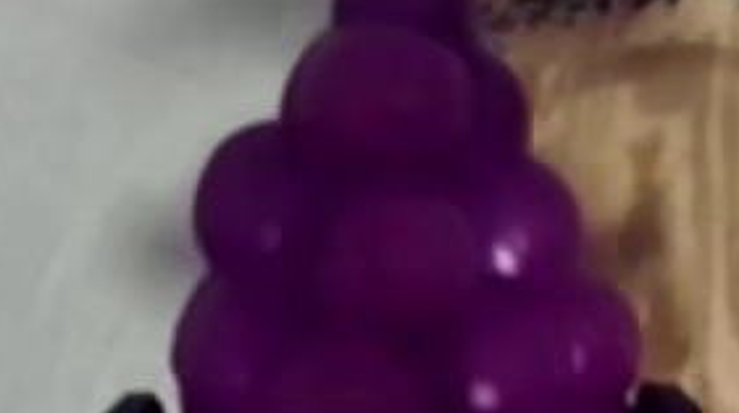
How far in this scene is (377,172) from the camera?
0.107 meters

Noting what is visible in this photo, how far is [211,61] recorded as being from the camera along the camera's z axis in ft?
1.245

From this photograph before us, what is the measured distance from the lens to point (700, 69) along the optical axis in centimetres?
33.8

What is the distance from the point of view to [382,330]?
0.101 m

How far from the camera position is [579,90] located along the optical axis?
347 millimetres

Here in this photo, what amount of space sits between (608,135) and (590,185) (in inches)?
0.73

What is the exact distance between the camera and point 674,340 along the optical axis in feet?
1.106

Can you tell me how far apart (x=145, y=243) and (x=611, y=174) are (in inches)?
6.83

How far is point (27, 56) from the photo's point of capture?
39.7 centimetres

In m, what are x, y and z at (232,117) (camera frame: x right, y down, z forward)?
(-0.051, -0.033, 0.377)

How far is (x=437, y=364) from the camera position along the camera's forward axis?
0.101 m

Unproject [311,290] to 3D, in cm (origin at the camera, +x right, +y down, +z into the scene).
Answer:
(-0.6, 0.9, 10.5)

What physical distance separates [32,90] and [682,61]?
250mm

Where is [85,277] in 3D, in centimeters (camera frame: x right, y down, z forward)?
(-11.0, 2.8, 38.7)

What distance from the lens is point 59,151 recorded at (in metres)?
0.391
